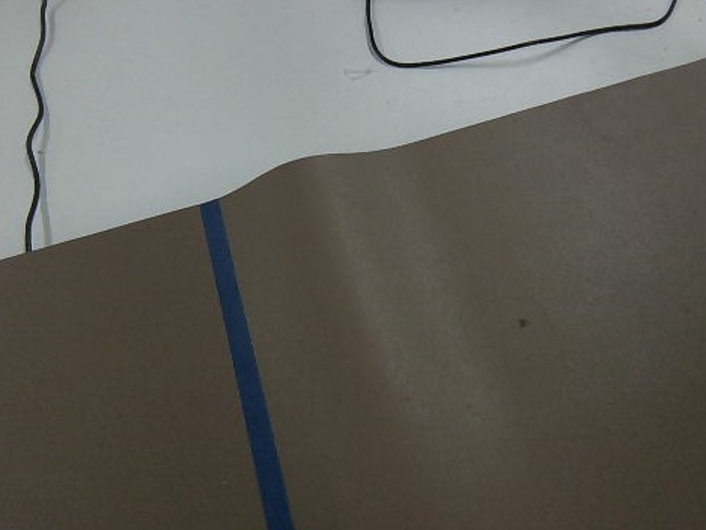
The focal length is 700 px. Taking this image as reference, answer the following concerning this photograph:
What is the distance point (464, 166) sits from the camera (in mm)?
352

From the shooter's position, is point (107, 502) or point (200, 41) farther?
point (200, 41)

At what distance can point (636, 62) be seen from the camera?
20.57 inches

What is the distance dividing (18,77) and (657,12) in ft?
1.698

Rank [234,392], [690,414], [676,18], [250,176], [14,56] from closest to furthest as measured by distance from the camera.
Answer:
1. [690,414]
2. [234,392]
3. [250,176]
4. [676,18]
5. [14,56]

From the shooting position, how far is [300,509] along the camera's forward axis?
0.888 feet

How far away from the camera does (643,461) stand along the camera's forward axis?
0.264 meters

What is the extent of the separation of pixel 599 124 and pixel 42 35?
482 mm

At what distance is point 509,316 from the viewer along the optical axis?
0.999ft

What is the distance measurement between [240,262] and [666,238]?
0.199 meters

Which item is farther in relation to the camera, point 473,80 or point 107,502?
point 473,80

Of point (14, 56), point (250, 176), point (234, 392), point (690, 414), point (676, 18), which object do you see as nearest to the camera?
point (690, 414)

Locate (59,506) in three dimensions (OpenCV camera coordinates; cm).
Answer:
(-11.6, 9.6, 28.3)

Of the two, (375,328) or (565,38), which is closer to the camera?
(375,328)

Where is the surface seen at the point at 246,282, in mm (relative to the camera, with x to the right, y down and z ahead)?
(-50, 8, 330)

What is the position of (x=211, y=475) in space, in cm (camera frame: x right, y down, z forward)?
(-5.6, 8.4, 28.2)

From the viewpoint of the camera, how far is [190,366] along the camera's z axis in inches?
12.20

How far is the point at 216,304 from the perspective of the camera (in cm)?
32.5

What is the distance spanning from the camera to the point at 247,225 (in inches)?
13.67

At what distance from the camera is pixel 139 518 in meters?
0.277

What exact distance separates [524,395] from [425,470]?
5.2 centimetres

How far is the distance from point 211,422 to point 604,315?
0.174 m
